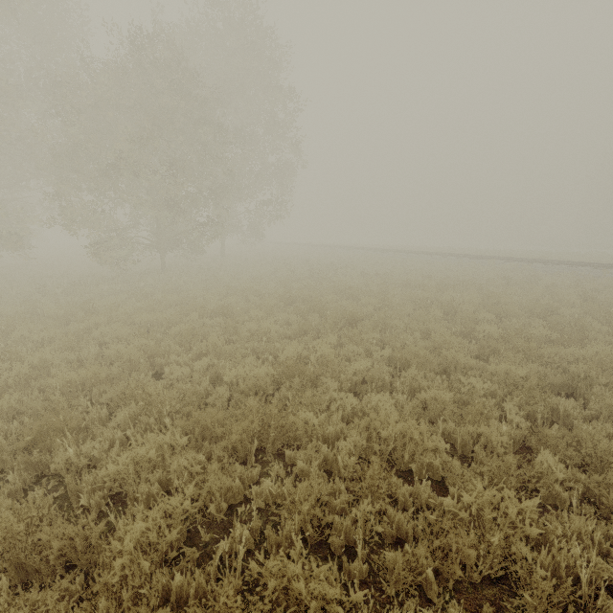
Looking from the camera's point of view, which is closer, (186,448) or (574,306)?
(186,448)

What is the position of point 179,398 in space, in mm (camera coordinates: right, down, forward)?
(-2226, 1621, 5375)

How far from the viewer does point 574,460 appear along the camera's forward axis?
399 cm

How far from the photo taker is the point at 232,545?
308 cm

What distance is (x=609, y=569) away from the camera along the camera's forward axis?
270 cm

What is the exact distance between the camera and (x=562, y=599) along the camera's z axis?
2482 mm

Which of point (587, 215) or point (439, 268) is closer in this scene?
point (439, 268)

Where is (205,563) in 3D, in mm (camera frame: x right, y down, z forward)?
(-994, 2529, 3014)

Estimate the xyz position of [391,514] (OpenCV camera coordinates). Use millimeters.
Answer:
(913, 2245, 3303)

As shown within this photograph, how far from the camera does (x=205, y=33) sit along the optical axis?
64.2ft

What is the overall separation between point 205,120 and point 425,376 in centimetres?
1582

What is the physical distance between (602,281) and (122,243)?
24.8 m

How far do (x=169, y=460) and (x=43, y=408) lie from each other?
2.94 m

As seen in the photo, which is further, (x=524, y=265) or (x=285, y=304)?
(x=524, y=265)

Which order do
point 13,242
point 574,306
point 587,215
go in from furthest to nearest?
1. point 587,215
2. point 13,242
3. point 574,306

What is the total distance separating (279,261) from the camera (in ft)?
74.1

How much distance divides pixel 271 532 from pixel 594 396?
590cm

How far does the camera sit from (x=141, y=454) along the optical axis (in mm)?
3611

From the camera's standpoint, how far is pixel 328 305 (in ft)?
34.6

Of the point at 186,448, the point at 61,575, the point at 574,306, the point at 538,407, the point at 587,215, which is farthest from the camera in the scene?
the point at 587,215

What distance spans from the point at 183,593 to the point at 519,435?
4.50 meters

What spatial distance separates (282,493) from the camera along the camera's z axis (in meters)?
3.62
